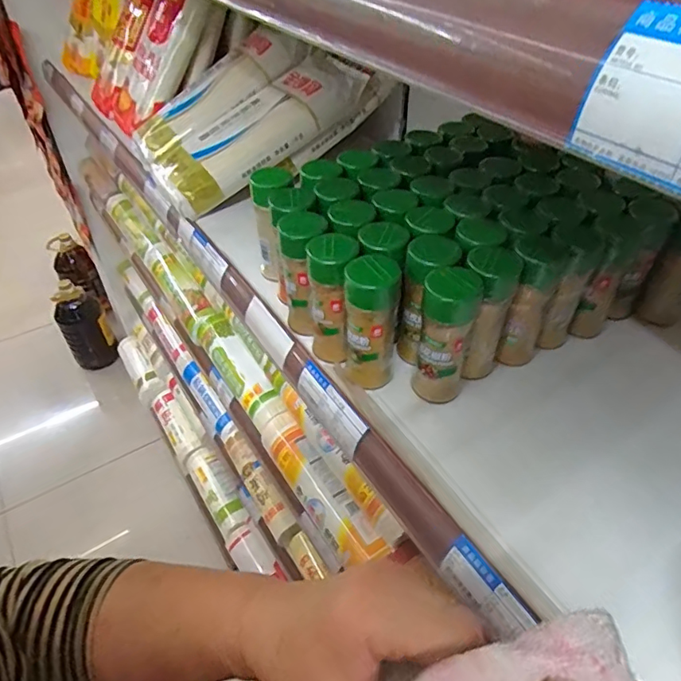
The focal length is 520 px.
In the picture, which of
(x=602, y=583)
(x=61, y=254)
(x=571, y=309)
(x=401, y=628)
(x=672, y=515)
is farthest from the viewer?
(x=61, y=254)

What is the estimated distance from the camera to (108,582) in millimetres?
318

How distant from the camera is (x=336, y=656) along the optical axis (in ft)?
0.735

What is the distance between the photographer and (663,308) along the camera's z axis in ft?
1.614

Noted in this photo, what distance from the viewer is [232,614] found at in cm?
27.1

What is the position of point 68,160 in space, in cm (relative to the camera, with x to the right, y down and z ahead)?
(-64.8, -43.0, 125.0)

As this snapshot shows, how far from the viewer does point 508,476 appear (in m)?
0.376

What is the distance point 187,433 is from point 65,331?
74.9 centimetres

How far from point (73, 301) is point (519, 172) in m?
1.627

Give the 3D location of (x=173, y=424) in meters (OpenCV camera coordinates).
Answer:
(-0.446, 0.224, 1.401)

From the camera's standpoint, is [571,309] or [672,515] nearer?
[672,515]

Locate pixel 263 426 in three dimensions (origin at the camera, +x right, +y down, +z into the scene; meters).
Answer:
(-0.103, 0.115, 0.706)

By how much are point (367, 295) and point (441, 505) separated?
0.153 meters

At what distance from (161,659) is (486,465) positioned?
9.45 inches

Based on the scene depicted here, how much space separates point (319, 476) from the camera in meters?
0.643

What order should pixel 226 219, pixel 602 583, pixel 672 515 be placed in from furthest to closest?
pixel 226 219 → pixel 672 515 → pixel 602 583

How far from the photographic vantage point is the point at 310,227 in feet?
1.367

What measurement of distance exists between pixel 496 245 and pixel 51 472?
212.0 cm

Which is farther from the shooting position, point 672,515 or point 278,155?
point 278,155

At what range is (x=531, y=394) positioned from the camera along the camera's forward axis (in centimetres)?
43.1

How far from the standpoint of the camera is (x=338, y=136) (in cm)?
69.3

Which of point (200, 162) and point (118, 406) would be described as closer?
point (200, 162)

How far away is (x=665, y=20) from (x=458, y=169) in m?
0.385
